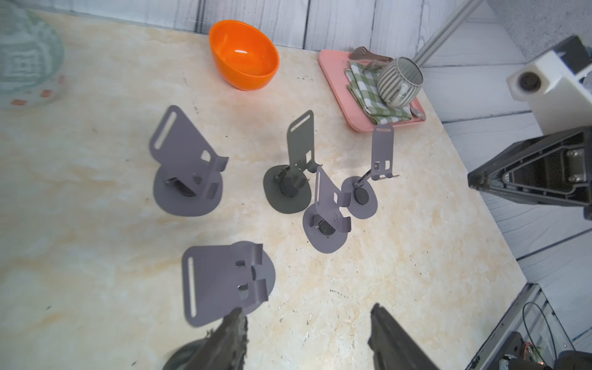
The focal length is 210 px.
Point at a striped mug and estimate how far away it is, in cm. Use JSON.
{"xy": [399, 81], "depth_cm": 46.5}
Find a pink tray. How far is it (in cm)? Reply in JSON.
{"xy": [333, 73], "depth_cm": 49.5}
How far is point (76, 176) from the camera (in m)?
0.238
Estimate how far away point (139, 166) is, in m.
0.268
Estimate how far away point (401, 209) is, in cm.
44.1
